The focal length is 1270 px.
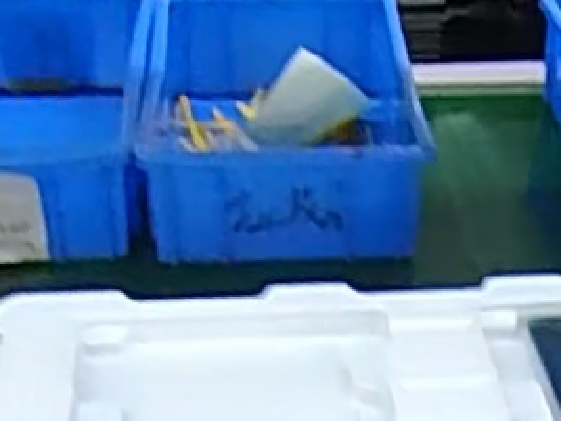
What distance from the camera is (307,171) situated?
1.926 feet

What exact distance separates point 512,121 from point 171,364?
424 millimetres

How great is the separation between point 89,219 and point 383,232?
0.139 metres

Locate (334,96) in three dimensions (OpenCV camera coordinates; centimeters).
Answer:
(2.8, -6.0, 67.3)

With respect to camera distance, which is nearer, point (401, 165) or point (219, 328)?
point (219, 328)

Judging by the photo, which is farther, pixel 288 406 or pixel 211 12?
pixel 211 12

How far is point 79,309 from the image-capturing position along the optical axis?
1.410ft

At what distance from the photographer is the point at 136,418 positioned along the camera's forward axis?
0.392 meters

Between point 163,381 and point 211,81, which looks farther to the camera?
point 211,81

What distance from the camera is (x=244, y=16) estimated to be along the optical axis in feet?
2.451

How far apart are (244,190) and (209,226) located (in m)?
0.026

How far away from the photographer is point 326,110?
0.676m

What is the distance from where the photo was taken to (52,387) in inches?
15.58

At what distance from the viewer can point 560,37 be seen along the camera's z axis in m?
0.701

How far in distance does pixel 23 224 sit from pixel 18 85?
0.186 meters

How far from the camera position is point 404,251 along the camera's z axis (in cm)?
60.9

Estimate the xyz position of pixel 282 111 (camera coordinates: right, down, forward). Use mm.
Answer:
(1, -52, 672)

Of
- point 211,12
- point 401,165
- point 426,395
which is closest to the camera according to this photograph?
point 426,395

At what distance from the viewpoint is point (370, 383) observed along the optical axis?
1.320ft

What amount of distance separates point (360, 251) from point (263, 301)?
18.0cm

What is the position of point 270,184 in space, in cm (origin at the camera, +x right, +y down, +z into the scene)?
(-0.4, -1.2, 58.7)

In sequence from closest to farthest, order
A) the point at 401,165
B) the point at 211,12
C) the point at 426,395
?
the point at 426,395 < the point at 401,165 < the point at 211,12

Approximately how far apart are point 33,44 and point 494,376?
0.446 meters
